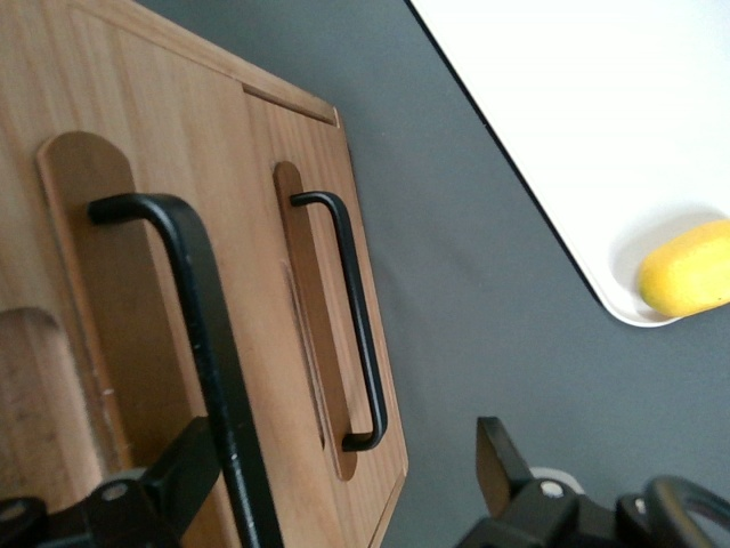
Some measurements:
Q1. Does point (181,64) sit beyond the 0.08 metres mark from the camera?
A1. Yes

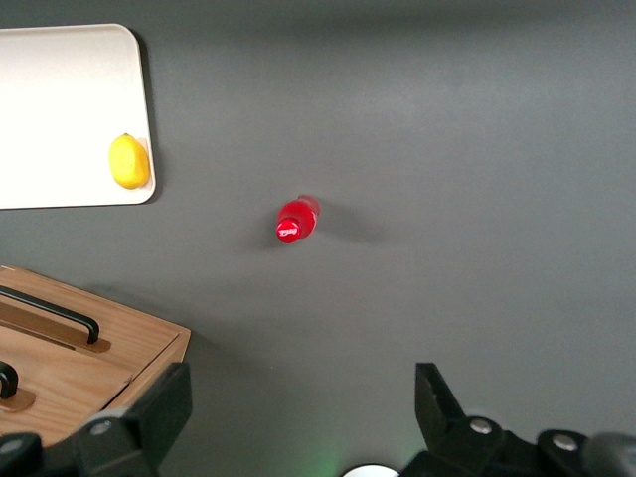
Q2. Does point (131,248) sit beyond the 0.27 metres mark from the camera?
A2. Yes

